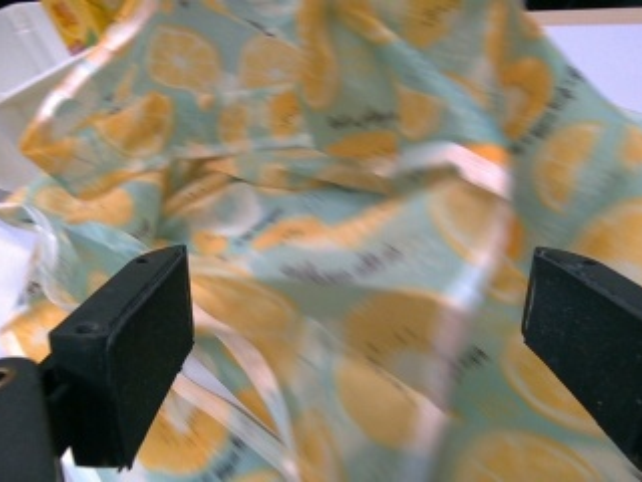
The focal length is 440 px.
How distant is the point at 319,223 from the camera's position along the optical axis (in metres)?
0.238

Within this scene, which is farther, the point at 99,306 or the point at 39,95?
the point at 39,95

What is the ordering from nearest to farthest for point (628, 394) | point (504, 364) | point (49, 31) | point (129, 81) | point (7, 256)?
point (628, 394)
point (504, 364)
point (129, 81)
point (7, 256)
point (49, 31)

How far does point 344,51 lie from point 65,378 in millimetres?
140

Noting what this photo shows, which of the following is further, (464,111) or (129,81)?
(129,81)

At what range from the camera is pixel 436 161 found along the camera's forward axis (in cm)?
16.3

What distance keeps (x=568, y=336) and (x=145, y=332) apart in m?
0.077

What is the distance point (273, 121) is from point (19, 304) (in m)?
0.170

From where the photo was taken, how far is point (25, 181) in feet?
0.974

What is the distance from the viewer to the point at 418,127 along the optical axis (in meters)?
0.164

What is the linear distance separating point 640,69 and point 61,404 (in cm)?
36.0

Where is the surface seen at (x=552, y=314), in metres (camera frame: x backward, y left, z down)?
(-0.086, -0.046, 0.015)

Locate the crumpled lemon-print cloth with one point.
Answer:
[376, 201]

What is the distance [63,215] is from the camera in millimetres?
211

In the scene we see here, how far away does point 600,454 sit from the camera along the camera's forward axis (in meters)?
0.135

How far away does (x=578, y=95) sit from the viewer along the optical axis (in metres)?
0.161

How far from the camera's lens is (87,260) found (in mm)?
176

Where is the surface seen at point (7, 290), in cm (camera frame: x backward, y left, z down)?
(-26.0, 19.0, 3.0)
